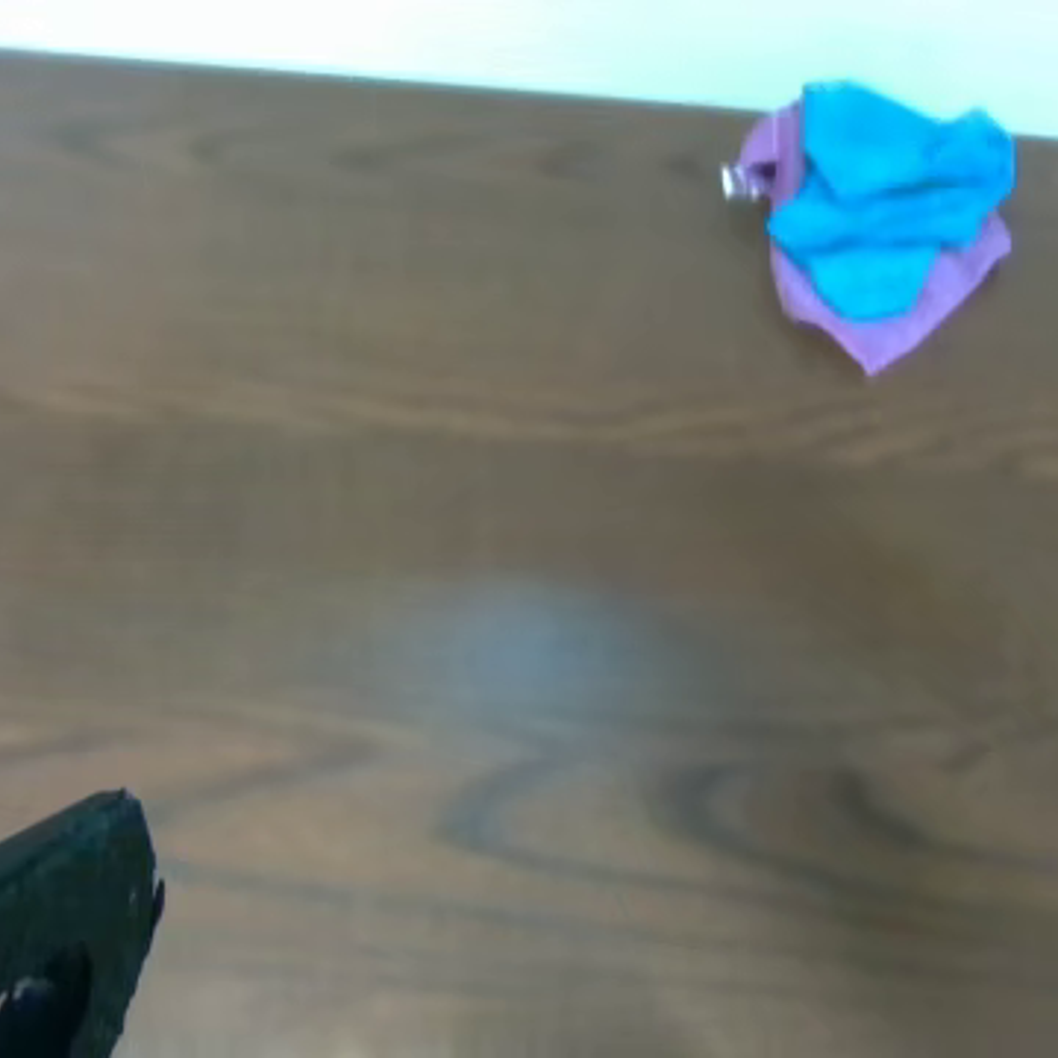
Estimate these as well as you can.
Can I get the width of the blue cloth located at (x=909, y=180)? 4.7 inches
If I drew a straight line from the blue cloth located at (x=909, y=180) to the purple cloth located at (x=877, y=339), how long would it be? 4.3 inches
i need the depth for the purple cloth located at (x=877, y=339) 23.1 inches
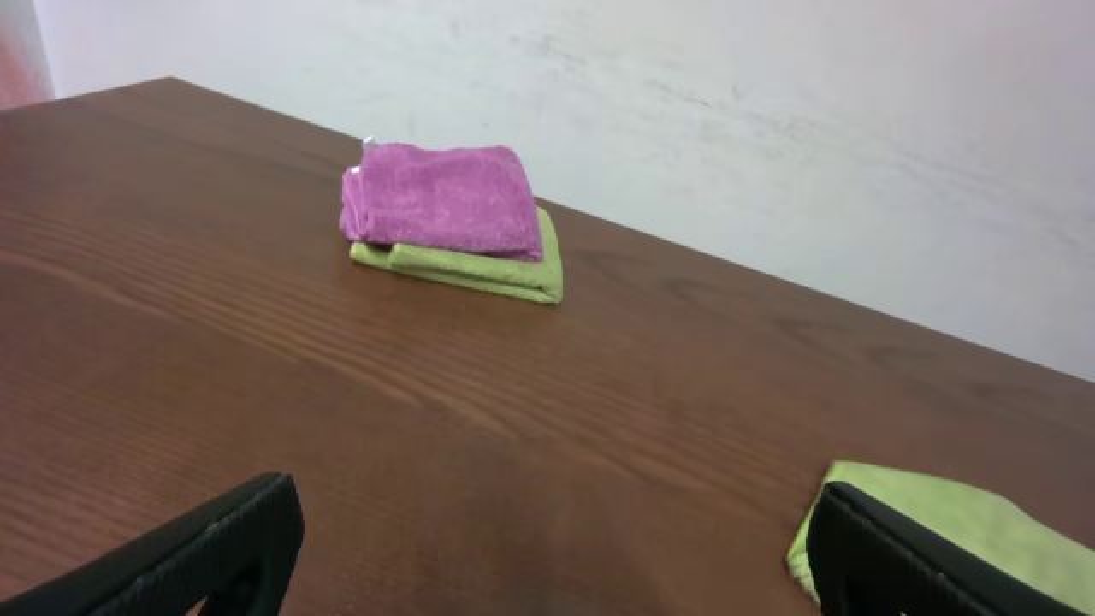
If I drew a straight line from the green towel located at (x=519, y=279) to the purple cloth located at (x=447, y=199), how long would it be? 3.4 inches
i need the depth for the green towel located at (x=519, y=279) 17.3 inches
